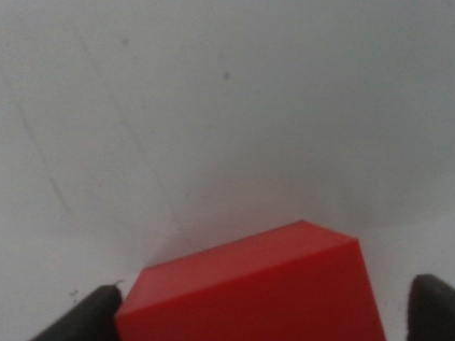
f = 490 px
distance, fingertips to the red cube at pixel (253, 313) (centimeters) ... 2.2
